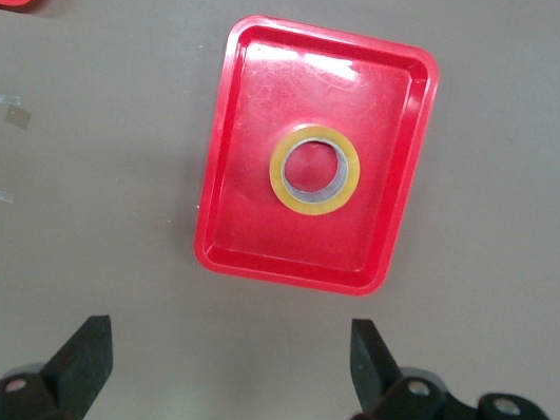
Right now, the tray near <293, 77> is sixteen inches from the gripper tips.
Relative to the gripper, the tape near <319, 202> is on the right.
